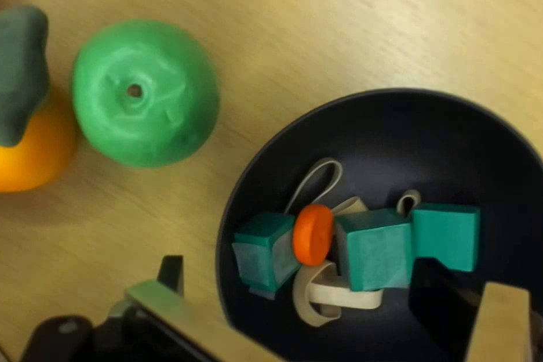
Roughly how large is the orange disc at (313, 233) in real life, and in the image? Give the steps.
Actual size ~ 3.7 cm
Edge pixels: (306, 265), (320, 204)
Size in pixels = sqrt((320 - 306)**2 + (265 - 204)**2) = 63 px
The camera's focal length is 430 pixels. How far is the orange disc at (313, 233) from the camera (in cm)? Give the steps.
Depth = focal length * actual size / size in pixels = 430 * 3.7 / 63 = 25.3 cm
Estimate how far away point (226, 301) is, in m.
0.224
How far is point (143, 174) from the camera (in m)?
0.276
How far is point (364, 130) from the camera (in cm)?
24.5
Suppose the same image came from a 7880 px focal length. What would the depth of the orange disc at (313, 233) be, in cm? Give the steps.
Depth = focal length * actual size / size in pixels = 7880 * 3.7 / 63 = 462.8 cm
